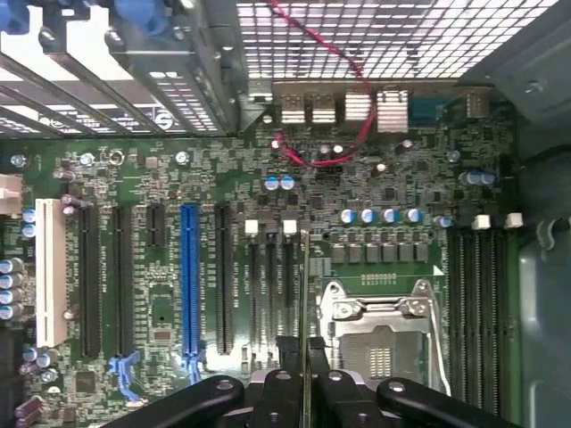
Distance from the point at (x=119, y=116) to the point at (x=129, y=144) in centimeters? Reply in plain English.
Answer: The distance is about 4.1 centimetres.
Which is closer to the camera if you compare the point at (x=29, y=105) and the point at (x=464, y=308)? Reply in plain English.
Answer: The closer one is the point at (x=29, y=105).
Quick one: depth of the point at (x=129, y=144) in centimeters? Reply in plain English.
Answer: Close to 21.7 centimetres.
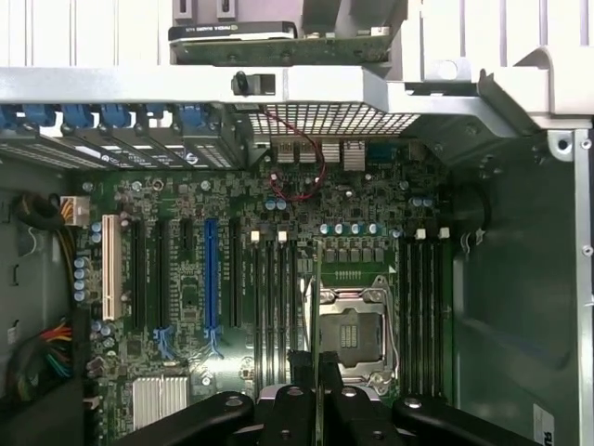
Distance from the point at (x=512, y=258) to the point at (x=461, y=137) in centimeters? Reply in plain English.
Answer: The distance is about 8.5 centimetres.
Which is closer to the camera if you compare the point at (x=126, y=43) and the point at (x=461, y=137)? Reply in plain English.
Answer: The closer one is the point at (x=461, y=137).
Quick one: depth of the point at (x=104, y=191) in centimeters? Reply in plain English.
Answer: Close to 31.0 centimetres.
